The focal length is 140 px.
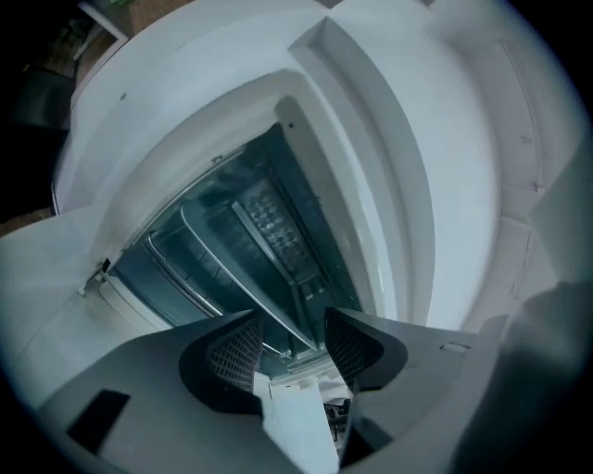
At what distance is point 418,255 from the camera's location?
1.983 feet

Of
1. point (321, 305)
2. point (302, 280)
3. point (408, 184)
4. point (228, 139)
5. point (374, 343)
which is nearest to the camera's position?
point (374, 343)

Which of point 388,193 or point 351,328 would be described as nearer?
point 351,328

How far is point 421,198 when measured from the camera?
44.6 cm

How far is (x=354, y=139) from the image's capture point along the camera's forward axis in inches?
17.88

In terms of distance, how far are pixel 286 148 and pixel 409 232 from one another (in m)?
0.80

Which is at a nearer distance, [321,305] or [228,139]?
[228,139]

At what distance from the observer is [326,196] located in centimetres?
8.9

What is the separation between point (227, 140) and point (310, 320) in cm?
33.7

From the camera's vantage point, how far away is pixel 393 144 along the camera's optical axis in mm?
427

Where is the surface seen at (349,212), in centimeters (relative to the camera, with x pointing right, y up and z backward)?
(3.6, 1.7, -8.8)

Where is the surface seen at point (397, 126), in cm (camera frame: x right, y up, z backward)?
(36.9, 40.4, -35.6)

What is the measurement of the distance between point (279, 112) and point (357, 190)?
66 millimetres

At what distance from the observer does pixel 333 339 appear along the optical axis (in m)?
0.08

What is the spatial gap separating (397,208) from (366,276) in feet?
2.10

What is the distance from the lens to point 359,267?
11.3 centimetres

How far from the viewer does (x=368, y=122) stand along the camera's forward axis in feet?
1.44
